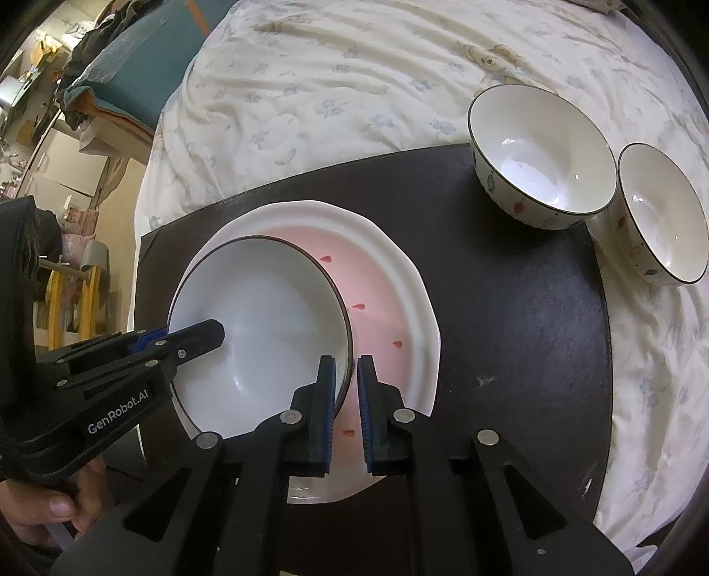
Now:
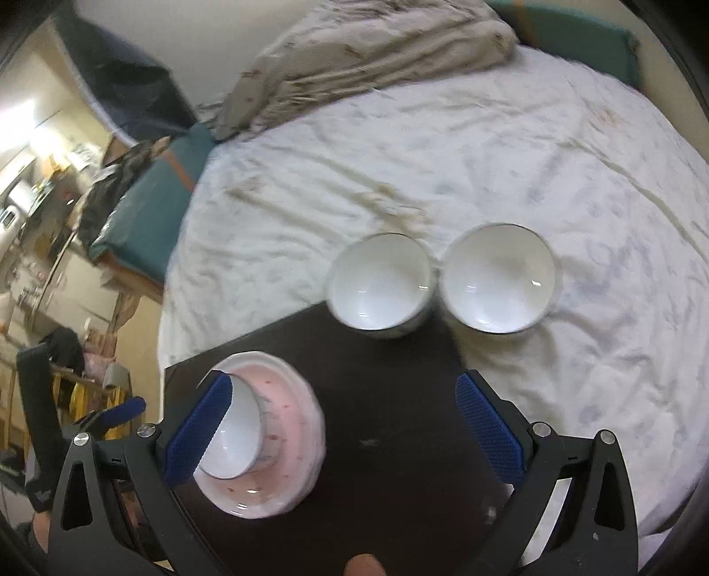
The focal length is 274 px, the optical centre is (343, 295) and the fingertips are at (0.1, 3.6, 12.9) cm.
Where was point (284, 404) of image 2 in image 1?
[359, 302]
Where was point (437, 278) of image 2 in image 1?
[618, 172]
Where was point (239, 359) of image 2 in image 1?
[274, 214]
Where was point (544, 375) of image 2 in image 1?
[670, 339]
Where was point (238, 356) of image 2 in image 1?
[273, 208]
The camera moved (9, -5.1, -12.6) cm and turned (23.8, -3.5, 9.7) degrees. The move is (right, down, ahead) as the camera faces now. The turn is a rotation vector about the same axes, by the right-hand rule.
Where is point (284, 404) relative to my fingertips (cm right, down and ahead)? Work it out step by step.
Same point in image 1: (359, 302)
Lens distortion: small
With the camera's turn undone = (359, 302) rotated by (-23.8, 3.5, -9.7) degrees = (390, 419)
Shift in x = 390 - 284 = 106 px
Pixels from centre = 390 - 343 = 47 px
Depth = (focal length * move right - pixels from centre * move ahead) / shift = (274 * 9 - 47 * (-12.6)) / 106 = (2466 - (-592.2)) / 106 = 3058.2 / 106 = 28.9 cm
Right of the camera: about -6.7 cm
Down from the camera: about 12.5 cm
From the fingertips = (right, down, depth) - fingertips = (-6.7, 12.5, 28.9) - (0.1, 3.6, 12.9) = (-6.8, 8.9, 16.0) cm
Between the fingers? no
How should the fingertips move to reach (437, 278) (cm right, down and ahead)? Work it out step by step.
Same point in image 1: (618, 172)
Lens distortion: too large to triangulate
Estimated depth: about 24.3 cm
Right of the camera: about 8.7 cm
Down from the camera: about -1.6 cm
From the fingertips = (right, down, depth) - fingertips = (8.7, -1.6, 24.3) - (0.1, 3.6, 12.9) = (8.6, -5.2, 11.4) cm
Between the fingers? no
